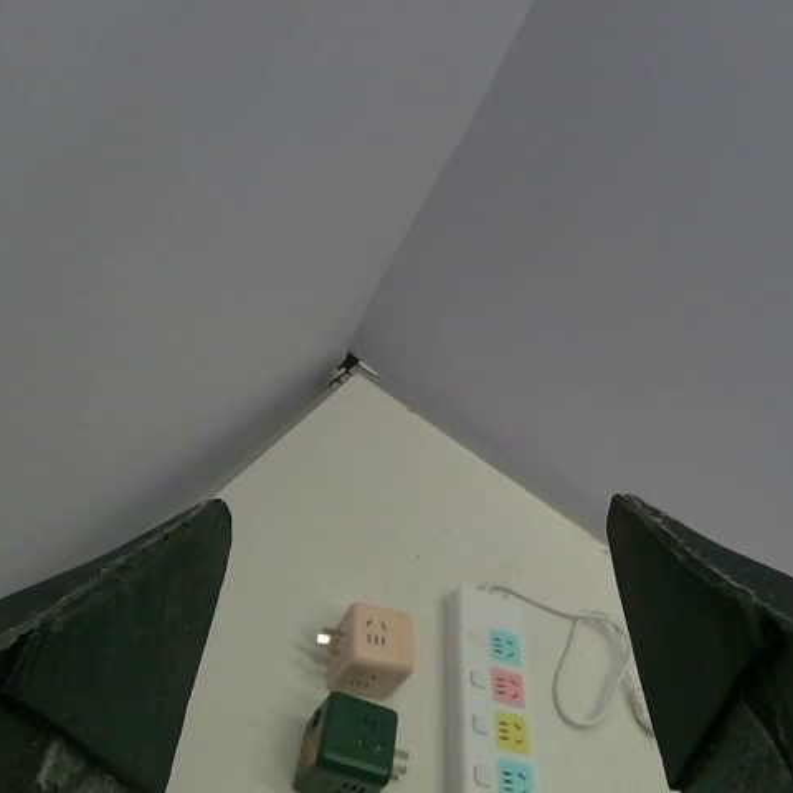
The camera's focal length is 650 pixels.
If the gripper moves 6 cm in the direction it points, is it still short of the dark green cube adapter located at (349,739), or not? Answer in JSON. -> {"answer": false}
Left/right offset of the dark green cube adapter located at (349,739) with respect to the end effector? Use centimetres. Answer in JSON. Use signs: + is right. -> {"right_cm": -6.9}
